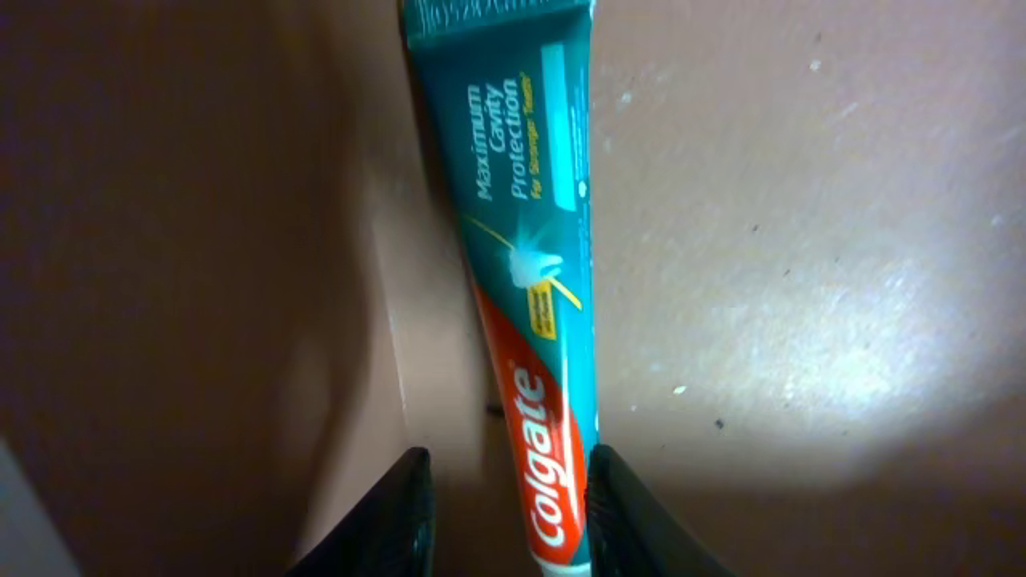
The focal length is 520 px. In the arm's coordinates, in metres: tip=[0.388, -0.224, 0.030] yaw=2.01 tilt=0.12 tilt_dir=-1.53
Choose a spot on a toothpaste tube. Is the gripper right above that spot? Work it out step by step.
Toothpaste tube: pixel (497, 48)
Where the gripper would land: (520, 415)
Error right in the image ≈ -0.006 m
Error up in the image ≈ 0.071 m
Image right, in the arm's axes = (cos(yaw), sin(yaw)) = (cos(2.01), sin(2.01)) = (-0.425, 0.905)
Image up, in the arm's axes = (-sin(yaw), cos(yaw)) = (-0.905, -0.425)
Move = error right × image right + error up × image up = -0.006 × (-0.425, 0.905) + 0.071 × (-0.905, -0.425) = (-0.062, -0.036) m
Target = tip + move = (0.388, -0.224) + (-0.062, -0.036) = (0.326, -0.260) m
Distance to move = √((-0.062)² + (-0.036)²) = 0.072 m
Lined up (within 0.02 m)? 0.072 ≥ 0.02, so no
